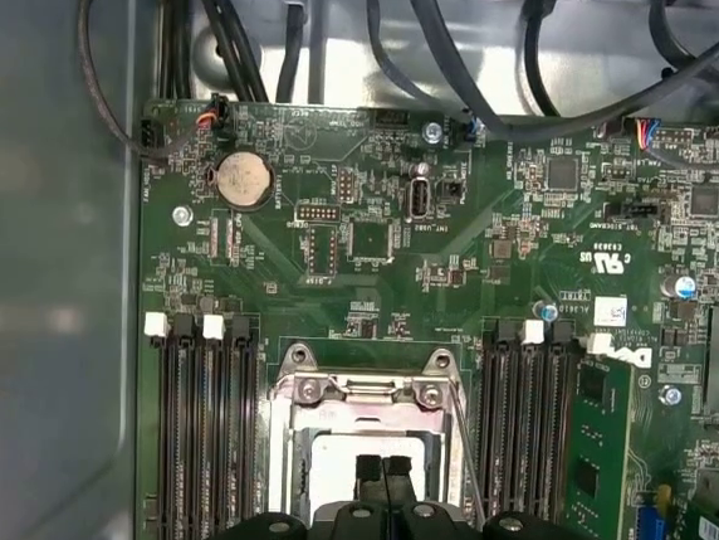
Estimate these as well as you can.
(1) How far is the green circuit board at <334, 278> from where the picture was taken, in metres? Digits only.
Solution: 0.193
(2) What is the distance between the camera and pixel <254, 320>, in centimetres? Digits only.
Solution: 19.2
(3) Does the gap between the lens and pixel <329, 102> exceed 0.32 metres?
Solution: no
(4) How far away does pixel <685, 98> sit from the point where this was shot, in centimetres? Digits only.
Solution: 20.8
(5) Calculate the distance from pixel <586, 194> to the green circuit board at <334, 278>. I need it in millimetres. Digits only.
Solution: 104
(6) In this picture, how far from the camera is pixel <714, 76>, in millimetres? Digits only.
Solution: 190
